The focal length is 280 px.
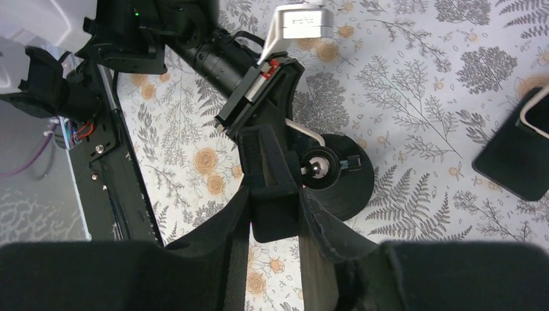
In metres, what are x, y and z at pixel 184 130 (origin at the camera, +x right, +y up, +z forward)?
(-0.149, 0.045, 0.447)

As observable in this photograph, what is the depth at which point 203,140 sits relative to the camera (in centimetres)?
43.3

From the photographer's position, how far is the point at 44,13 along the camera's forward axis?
228 millimetres

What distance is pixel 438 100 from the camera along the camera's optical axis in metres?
0.343

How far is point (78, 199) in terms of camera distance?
0.485 m

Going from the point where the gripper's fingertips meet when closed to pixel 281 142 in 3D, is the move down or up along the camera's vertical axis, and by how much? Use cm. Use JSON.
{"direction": "up", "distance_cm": 3.6}

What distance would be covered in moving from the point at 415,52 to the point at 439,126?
0.103 m

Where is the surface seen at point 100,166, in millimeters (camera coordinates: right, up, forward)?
(-306, -13, 481)

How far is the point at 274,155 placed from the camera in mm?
163

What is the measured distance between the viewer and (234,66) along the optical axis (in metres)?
0.282

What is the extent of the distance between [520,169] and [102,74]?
0.654m

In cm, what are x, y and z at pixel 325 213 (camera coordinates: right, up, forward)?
(1.8, -2.0, 10.4)

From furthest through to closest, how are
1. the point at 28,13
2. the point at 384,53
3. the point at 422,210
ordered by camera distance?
the point at 384,53, the point at 422,210, the point at 28,13

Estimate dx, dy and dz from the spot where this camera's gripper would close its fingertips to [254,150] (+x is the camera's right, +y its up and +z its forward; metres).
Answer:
(-0.014, 0.023, 0.030)

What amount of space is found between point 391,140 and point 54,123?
605 mm

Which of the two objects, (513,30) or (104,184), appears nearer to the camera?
(513,30)

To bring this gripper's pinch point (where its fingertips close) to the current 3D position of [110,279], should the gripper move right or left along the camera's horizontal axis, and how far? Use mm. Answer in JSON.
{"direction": "left", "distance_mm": 18}

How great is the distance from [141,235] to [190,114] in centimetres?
20.5

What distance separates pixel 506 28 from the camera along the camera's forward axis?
0.334 m

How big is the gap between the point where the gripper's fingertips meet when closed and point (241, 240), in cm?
5.3

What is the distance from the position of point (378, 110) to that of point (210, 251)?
34.2 centimetres

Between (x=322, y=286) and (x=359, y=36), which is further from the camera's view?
(x=359, y=36)

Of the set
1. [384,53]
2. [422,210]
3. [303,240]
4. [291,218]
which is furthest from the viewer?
[384,53]

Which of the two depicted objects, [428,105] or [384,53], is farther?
[384,53]

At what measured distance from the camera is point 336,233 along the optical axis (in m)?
0.085

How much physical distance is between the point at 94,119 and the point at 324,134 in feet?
1.339

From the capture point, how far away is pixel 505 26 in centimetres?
33.5
